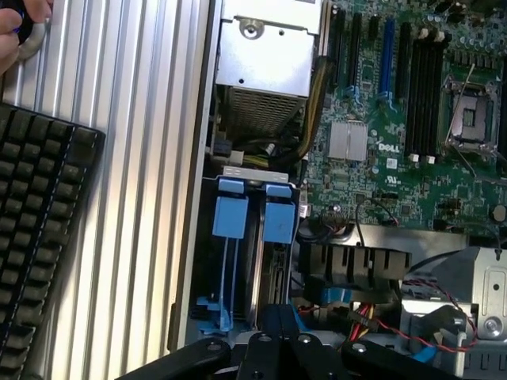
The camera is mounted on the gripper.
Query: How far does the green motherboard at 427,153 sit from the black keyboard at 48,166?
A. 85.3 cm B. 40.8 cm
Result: B
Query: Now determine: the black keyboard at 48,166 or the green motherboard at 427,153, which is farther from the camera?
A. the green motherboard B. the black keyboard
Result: A
